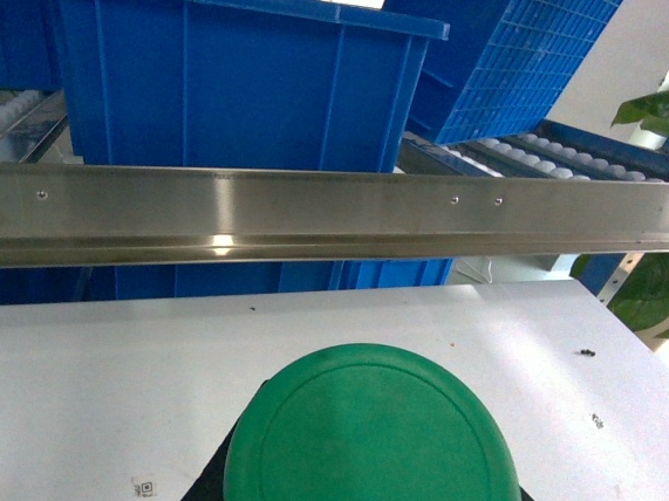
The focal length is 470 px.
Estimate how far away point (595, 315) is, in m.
0.650
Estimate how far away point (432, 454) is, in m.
0.067
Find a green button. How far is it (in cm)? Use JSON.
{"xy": [366, 457], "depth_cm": 6.6}
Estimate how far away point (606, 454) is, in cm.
46.8
